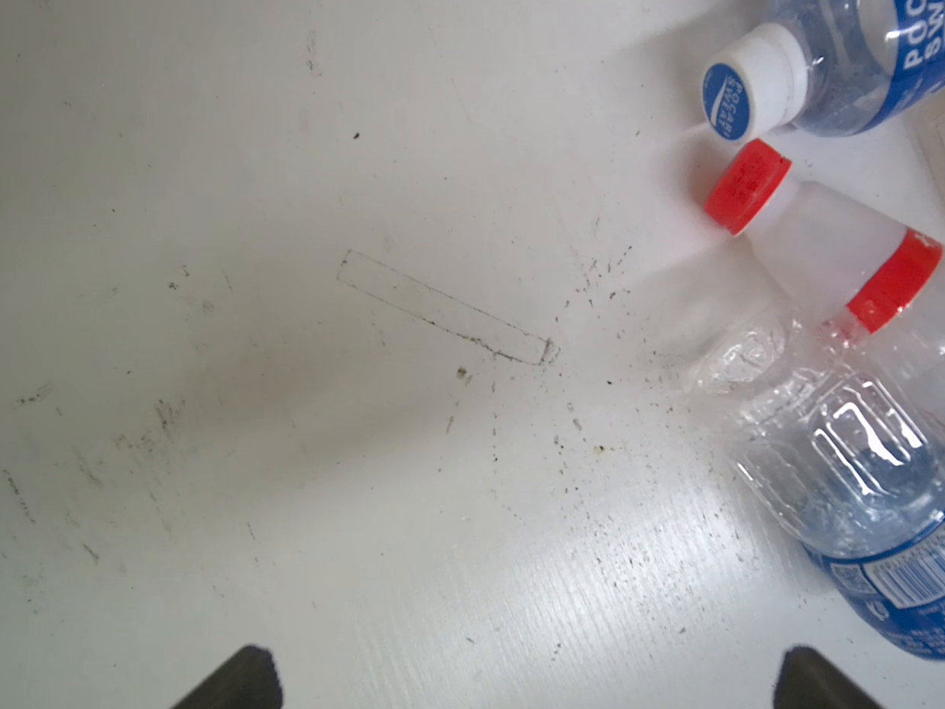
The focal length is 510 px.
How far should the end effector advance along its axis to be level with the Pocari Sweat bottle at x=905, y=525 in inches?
2.5 in
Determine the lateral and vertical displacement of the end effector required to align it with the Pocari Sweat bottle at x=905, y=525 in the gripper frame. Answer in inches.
Right 4.7 in and down 0.9 in
